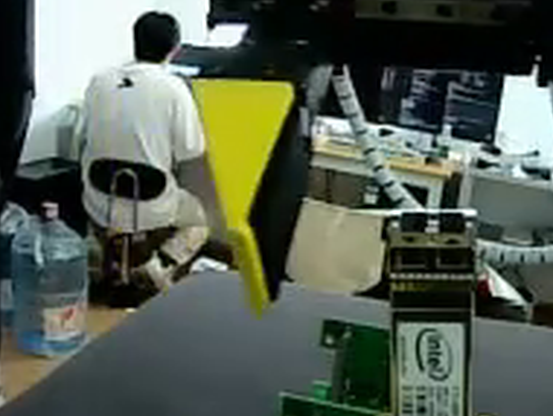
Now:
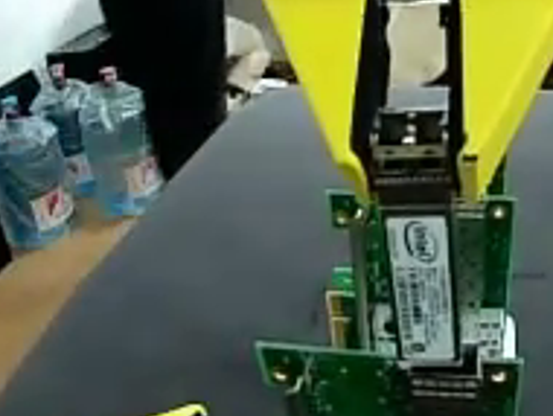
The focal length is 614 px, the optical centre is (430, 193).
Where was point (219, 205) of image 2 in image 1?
[143, 374]
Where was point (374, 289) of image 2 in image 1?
moved
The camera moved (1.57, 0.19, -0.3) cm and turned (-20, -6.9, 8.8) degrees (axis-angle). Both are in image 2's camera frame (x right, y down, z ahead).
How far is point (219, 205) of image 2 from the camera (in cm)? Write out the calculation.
Same point in image 1: (143, 374)
Lens distortion: too large to triangulate
Depth ≈ 50.5 cm
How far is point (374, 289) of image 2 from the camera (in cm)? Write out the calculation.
Same point in image 1: it moved, so can't triangulate
Depth ≈ 22.5 cm
